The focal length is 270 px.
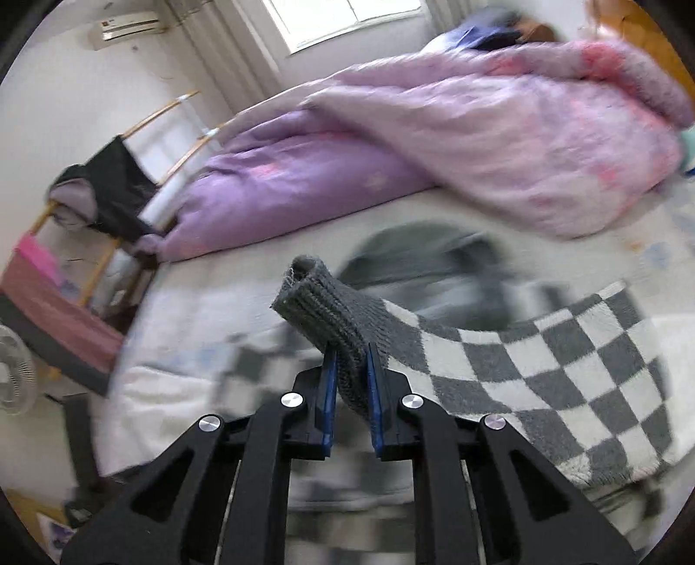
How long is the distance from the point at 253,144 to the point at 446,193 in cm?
67.7

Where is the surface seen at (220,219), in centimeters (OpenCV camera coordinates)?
(-30.8, -15.5, 58.5)

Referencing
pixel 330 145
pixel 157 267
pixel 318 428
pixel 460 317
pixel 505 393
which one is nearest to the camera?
pixel 318 428

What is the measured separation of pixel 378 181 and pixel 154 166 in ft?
6.791

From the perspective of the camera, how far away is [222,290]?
0.526m

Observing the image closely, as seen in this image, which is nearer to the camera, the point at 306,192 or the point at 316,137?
the point at 306,192

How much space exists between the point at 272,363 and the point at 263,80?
9.271 feet

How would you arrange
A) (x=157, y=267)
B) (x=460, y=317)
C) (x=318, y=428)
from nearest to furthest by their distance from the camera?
(x=318, y=428), (x=460, y=317), (x=157, y=267)

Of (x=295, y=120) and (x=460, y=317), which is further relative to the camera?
(x=295, y=120)

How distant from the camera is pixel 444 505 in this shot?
3.9 centimetres

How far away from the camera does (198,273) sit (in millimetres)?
605

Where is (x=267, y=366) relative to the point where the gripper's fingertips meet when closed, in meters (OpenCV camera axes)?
(-0.106, 0.071, 0.201)

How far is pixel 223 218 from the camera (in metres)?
0.582

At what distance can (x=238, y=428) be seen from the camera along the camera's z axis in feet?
0.226

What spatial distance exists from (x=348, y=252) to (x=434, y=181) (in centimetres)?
20.9

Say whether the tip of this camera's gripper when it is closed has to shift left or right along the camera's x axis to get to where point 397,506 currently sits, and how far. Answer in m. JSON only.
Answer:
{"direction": "right", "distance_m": 0.044}

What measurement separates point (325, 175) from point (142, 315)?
643 mm

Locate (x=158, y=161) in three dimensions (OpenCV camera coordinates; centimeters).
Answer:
(-153.2, -99.6, 160.9)

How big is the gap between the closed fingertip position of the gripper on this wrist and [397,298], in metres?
0.191

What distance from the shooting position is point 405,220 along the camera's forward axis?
0.446 meters

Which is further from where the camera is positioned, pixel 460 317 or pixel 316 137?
pixel 316 137

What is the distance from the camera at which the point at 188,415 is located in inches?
12.17

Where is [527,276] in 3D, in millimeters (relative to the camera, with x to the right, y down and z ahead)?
(244, -10, 307)

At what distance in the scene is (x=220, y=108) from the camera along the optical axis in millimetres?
2213

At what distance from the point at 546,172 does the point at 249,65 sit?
111.63 inches

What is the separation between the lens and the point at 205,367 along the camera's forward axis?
1.367 ft

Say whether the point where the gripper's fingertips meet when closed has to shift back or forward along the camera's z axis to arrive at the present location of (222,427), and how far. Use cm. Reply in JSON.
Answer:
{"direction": "back", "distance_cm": 6.6}
